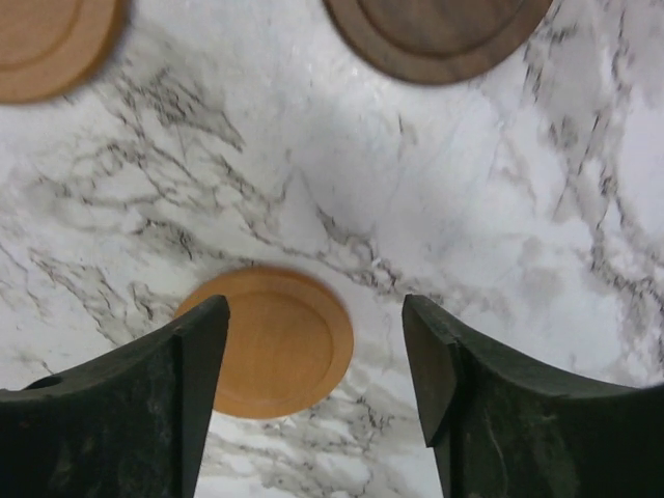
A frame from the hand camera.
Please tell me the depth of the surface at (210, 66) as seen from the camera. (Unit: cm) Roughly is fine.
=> roughly 15 centimetres
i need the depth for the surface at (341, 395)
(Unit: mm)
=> roughly 229 millimetres
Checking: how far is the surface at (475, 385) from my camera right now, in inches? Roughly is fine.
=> roughly 3 inches
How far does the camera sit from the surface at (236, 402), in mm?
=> roughly 212 millimetres
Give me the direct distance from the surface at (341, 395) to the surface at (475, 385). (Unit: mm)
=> roughly 163 millimetres
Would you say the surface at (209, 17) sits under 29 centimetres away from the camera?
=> yes
